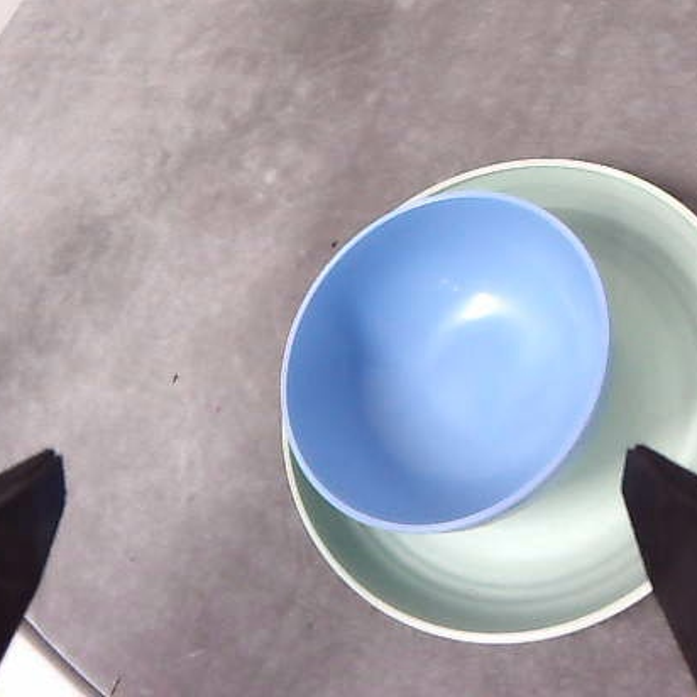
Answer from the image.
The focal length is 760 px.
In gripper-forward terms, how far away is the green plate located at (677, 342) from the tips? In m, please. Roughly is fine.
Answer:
About 0.17 m
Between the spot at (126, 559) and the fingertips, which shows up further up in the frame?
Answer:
The fingertips
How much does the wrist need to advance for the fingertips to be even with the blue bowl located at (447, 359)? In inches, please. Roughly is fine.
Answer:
About 8 in
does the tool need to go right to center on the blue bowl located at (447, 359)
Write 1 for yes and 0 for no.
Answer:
1
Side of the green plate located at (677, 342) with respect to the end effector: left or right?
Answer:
Right
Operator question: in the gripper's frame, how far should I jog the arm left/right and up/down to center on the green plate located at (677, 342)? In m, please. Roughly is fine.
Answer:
Right by 0.13 m, down by 0.06 m
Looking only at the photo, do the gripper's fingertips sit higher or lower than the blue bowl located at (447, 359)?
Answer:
Lower
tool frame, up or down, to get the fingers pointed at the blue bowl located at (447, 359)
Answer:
Down
